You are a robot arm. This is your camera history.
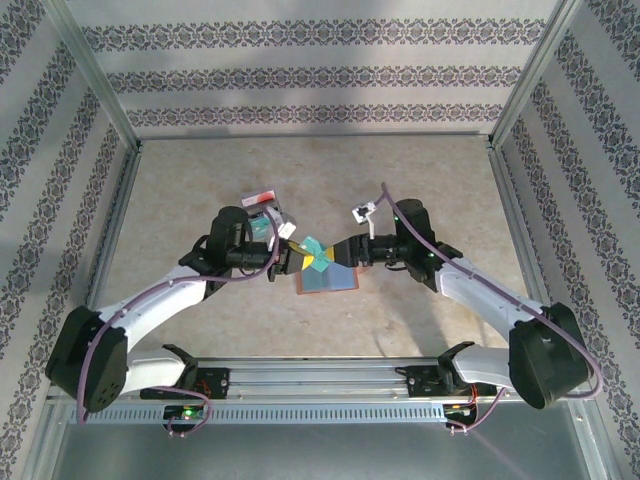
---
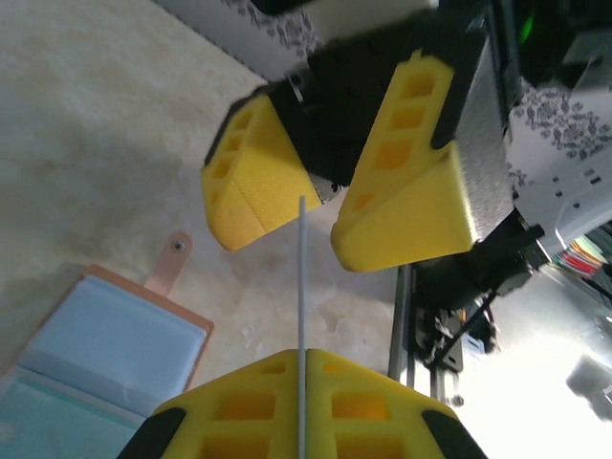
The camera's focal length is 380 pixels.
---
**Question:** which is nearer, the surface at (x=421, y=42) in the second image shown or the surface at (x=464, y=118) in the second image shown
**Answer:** Of the surface at (x=421, y=42) in the second image shown and the surface at (x=464, y=118) in the second image shown, the shallower in depth is the surface at (x=464, y=118) in the second image shown.

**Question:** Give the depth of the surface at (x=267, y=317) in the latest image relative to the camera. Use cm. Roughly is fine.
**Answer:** Seen from the camera, the surface at (x=267, y=317) in the latest image lies at a depth of 33 centimetres.

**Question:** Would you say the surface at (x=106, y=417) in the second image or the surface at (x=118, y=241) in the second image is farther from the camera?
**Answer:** From the camera's viewpoint, the farther of the surface at (x=106, y=417) in the second image and the surface at (x=118, y=241) in the second image is the surface at (x=118, y=241) in the second image.

